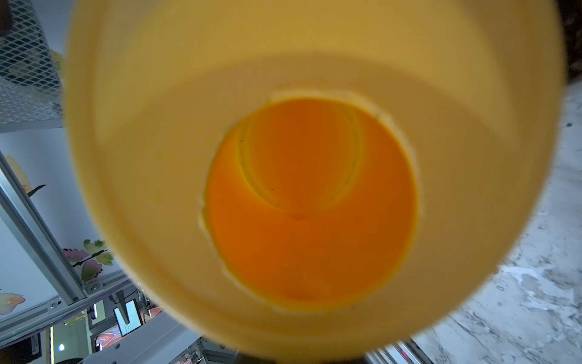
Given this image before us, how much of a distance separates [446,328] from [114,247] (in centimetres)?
33.6

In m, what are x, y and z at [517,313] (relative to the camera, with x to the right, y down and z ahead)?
(0.217, 0.118, 0.194)

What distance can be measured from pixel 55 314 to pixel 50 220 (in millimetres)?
205

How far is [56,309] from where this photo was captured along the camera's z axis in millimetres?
432

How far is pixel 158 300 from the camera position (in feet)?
0.250

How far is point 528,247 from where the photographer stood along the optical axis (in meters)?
0.179

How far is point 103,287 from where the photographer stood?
1.623 ft

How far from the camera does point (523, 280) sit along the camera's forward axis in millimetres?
186

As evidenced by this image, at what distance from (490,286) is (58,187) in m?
0.659

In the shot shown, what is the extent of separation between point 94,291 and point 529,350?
75.4cm

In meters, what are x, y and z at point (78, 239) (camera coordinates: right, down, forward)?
(-0.442, 0.113, 0.422)

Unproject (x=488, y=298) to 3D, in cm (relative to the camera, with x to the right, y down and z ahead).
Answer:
(20.2, 11.2, 20.9)

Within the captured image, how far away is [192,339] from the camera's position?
10.91 inches

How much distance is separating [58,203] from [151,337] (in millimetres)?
329

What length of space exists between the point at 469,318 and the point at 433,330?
0.050m

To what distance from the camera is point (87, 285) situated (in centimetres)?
46.9

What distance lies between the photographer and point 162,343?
0.832 ft

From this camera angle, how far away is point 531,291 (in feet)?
0.604
